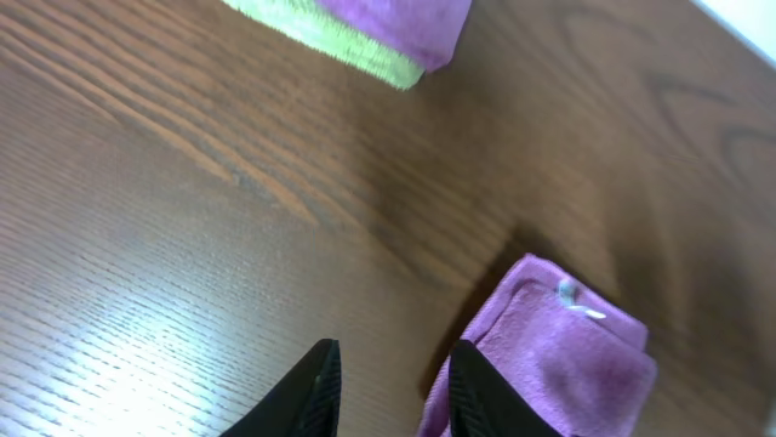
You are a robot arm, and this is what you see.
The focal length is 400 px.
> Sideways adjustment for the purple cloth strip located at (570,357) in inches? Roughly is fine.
right 5
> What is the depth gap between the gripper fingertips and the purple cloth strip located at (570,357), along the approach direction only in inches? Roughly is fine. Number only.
6
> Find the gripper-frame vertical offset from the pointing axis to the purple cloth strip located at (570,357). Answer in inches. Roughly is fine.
down 6
